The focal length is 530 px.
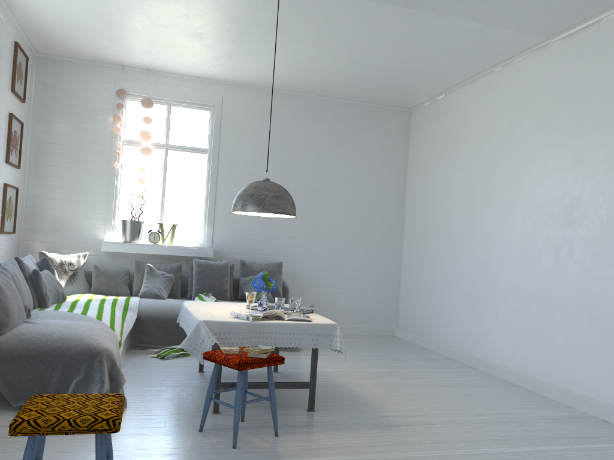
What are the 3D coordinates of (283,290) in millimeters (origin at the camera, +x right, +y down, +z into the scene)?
(-332, 728, 7642)

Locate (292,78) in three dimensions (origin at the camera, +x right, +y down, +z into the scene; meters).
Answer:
(-0.20, -2.26, 7.44)

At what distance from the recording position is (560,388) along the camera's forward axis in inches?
202

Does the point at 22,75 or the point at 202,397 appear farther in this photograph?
the point at 22,75

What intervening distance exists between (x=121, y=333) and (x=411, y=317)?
457 centimetres

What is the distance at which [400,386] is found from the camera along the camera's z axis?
5.30 metres

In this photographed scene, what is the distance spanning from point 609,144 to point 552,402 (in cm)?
246

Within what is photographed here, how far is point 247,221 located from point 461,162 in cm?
317

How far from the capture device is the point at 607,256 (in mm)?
4730

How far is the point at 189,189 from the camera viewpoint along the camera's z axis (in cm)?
777

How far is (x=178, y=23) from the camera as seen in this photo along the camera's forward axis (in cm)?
583

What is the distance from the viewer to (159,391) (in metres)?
4.57

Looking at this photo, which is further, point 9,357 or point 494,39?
point 494,39

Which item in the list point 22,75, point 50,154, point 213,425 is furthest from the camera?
point 50,154

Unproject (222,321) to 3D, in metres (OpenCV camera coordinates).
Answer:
(-0.65, 0.62, 4.06)

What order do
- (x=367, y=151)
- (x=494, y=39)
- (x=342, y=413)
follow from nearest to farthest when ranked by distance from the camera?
1. (x=342, y=413)
2. (x=494, y=39)
3. (x=367, y=151)

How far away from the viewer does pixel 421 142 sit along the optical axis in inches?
324

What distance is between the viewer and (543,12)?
4.99 m

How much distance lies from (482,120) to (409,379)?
3373 millimetres

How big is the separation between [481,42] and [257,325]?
13.1ft

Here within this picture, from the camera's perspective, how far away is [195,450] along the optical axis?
334cm

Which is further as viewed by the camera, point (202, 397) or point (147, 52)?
point (147, 52)

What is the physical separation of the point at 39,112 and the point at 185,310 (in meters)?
4.18
